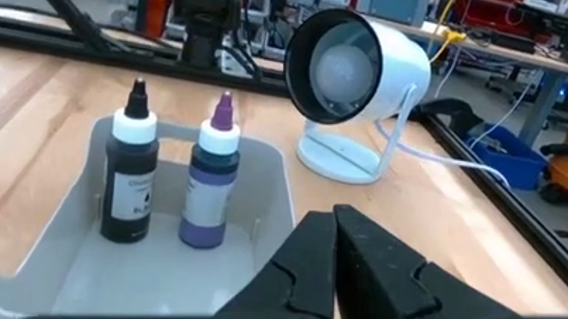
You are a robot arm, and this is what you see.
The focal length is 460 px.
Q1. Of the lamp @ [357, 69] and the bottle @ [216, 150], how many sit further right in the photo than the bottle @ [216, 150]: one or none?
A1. one

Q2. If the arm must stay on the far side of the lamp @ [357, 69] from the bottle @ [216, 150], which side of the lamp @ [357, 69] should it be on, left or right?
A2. right

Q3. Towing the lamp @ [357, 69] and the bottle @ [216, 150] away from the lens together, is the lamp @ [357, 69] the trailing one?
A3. no

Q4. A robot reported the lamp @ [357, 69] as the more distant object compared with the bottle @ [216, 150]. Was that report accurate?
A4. yes

